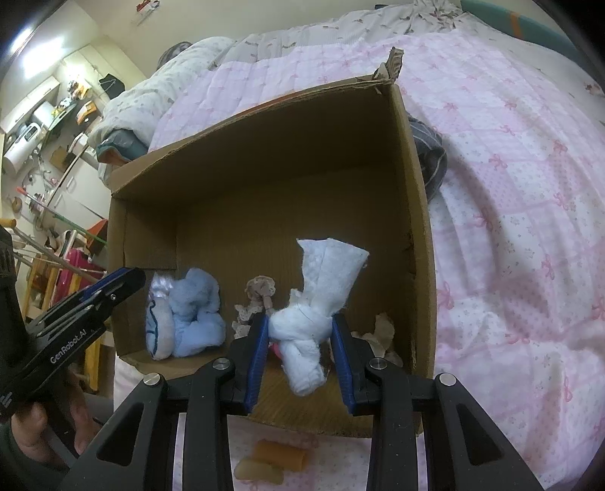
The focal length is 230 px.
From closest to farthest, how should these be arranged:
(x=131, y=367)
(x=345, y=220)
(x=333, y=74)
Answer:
1. (x=345, y=220)
2. (x=131, y=367)
3. (x=333, y=74)

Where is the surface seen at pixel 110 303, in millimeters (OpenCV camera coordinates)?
(-134, 30, 121)

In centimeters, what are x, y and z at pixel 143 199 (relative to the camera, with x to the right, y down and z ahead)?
(-17.9, -7.1, 21.5)

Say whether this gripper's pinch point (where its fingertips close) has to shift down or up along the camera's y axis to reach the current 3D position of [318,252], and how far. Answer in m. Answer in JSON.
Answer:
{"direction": "up", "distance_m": 0.041}

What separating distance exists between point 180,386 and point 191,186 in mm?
195

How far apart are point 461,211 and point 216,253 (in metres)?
0.267

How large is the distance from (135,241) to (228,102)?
0.495 m

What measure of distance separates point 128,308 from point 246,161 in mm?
202

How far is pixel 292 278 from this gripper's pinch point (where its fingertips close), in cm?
8.6

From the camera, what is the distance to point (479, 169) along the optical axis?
0.181 meters

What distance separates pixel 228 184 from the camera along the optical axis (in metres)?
0.217

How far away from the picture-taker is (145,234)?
0.233 meters

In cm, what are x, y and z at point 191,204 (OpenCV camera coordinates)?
(-13.8, -7.2, 26.6)

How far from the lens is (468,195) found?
7.49 inches

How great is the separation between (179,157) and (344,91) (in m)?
0.128

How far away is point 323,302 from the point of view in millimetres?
118

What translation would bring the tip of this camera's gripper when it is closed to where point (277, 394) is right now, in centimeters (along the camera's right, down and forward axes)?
(-1.8, 5.7, 1.6)

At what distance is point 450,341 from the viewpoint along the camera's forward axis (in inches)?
6.22

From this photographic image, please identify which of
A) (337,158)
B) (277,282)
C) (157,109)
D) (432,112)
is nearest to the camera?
(337,158)

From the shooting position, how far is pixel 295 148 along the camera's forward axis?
0.158 metres

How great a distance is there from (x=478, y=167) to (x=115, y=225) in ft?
1.315

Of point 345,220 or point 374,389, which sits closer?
point 374,389

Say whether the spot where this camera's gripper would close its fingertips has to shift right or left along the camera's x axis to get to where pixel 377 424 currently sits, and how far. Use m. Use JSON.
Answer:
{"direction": "right", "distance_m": 0.023}

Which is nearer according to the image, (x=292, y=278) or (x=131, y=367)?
(x=292, y=278)

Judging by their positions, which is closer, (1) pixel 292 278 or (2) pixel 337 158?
(2) pixel 337 158

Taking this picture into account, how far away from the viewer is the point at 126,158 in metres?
0.409

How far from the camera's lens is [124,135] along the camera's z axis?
382 millimetres
